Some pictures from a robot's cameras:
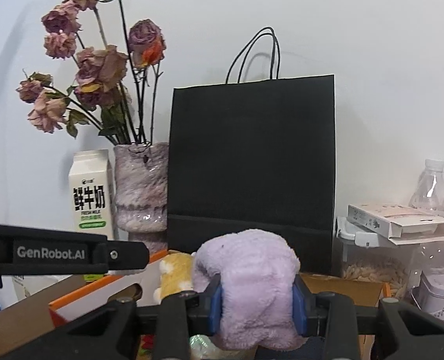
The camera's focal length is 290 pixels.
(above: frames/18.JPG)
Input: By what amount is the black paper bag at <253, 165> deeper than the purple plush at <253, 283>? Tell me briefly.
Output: That's about 27.3 cm.
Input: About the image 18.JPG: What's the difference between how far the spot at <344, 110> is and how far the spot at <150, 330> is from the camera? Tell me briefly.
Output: It's 34.7 cm deeper.
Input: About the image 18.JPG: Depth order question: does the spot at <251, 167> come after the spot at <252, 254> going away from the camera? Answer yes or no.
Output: Yes.
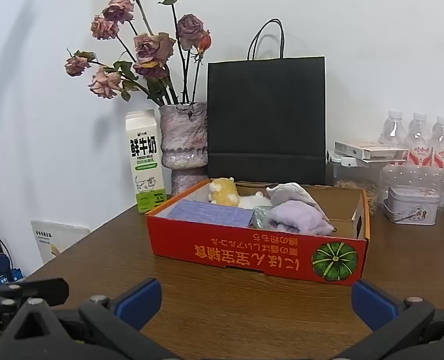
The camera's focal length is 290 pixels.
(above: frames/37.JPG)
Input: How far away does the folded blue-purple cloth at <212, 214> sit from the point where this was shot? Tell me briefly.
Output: 47.0 cm, roughly.
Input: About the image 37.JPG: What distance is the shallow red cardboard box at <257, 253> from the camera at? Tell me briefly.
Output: Estimated at 37.1 cm.
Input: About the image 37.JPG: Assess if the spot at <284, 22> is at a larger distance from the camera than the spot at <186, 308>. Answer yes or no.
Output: Yes.
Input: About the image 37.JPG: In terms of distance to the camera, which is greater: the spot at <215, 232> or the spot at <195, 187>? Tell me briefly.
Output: the spot at <195, 187>
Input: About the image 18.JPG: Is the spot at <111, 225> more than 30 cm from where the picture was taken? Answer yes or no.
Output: Yes.
